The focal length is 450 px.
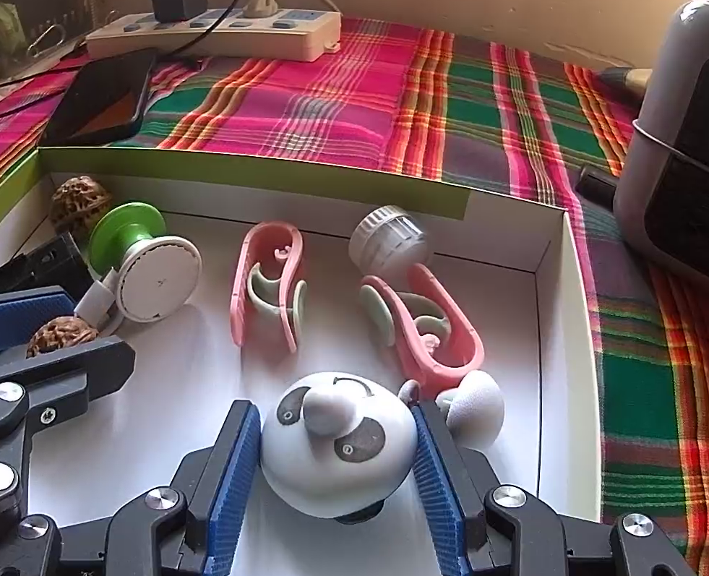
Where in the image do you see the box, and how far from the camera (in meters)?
[572, 337], 0.125 meters

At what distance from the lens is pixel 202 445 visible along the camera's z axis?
0.123 m

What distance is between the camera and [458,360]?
0.130 m

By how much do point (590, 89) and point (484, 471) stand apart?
381 millimetres

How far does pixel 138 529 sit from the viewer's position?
64 millimetres

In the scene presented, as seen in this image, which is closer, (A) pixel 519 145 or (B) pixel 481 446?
(B) pixel 481 446

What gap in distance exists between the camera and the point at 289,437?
107mm

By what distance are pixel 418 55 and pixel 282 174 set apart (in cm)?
25.1

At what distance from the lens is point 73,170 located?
0.180m

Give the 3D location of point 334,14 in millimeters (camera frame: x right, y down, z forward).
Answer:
(-14, -240, 336)

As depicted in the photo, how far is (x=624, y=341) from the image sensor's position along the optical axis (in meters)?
0.157

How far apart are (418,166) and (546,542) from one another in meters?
0.191

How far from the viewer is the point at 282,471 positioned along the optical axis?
104 millimetres

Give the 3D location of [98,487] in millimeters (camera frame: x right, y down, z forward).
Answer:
(-78, 61, 110)

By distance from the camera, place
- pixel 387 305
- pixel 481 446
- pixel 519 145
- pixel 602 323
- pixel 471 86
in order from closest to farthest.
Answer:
pixel 481 446 < pixel 387 305 < pixel 602 323 < pixel 519 145 < pixel 471 86

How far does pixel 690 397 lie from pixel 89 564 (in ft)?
0.662

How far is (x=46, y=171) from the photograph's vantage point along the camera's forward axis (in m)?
0.181

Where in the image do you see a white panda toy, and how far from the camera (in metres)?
(337, 453), 0.102 metres
